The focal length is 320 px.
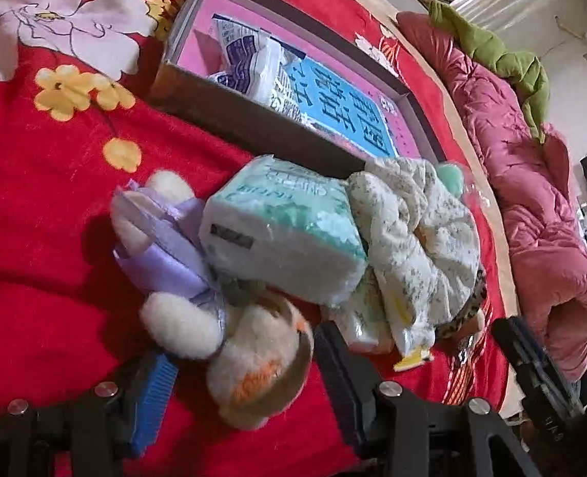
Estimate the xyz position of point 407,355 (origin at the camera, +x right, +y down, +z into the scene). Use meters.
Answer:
(0.060, 0.058, 0.146)

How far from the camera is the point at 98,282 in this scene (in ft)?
0.319

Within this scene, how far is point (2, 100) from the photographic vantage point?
84mm

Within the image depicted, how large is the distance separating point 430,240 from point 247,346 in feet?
0.421

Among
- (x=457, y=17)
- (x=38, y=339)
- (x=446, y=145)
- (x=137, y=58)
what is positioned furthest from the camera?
(x=457, y=17)

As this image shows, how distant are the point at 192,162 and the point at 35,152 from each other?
0.241 feet

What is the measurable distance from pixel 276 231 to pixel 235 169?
0.251 ft

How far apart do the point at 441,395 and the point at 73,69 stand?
31.4cm

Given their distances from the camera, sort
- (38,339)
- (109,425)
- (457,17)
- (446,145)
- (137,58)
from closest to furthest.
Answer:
(109,425) < (38,339) < (137,58) < (446,145) < (457,17)

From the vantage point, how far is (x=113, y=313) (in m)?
0.098

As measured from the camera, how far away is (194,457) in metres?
0.098

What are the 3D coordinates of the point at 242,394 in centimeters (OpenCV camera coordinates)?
(-1.6, 5.2, 9.6)

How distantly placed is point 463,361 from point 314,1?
0.523 metres

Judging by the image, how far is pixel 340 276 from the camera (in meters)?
0.099

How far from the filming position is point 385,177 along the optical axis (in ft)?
0.555

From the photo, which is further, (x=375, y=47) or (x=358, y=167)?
(x=375, y=47)

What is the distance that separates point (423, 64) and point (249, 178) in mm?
997

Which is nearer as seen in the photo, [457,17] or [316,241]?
[316,241]

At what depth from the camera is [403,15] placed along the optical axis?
91.1cm

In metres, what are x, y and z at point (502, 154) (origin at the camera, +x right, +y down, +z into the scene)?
(0.627, -0.248, 0.763)

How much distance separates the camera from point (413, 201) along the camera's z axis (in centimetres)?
15.8

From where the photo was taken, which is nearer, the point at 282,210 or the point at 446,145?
the point at 282,210

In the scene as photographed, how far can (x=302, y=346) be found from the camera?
4.26 inches
